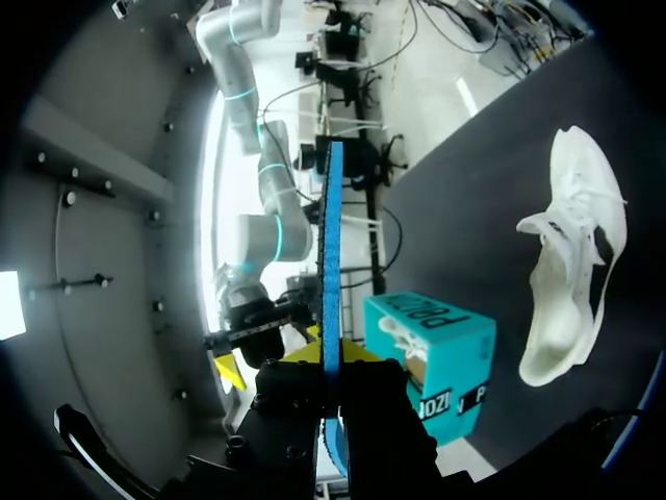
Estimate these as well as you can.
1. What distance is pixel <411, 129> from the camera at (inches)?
It's 73.0 in away.
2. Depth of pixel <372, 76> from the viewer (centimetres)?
It's roughly 242.7 cm from the lens.
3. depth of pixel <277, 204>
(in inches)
Somewhere near 17.1 in.
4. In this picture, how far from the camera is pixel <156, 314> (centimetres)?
The camera is 222.7 cm from pixel <156, 314>.
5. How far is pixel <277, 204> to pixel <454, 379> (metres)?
Roughly 0.471 m in a straight line.
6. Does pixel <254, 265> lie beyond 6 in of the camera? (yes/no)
Yes.
